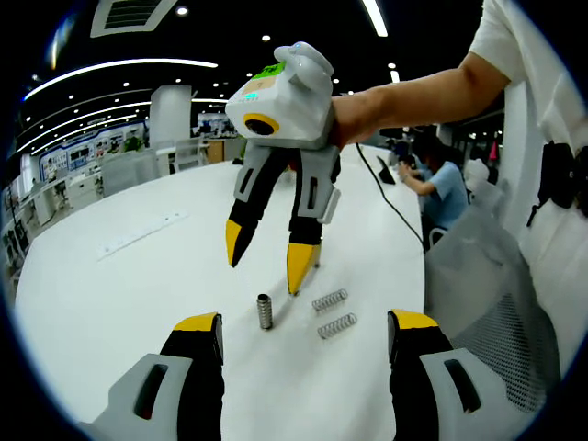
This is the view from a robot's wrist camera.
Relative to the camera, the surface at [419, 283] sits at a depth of 29.6 centimeters.
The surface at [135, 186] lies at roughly 70.6 centimeters from the camera.
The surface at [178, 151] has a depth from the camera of 234.5 centimeters.
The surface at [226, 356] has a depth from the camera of 17.1 centimeters.
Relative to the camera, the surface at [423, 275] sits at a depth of 31.6 centimeters.
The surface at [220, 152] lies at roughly 430.0 centimeters from the camera.
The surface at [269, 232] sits 42.2 centimeters from the camera.
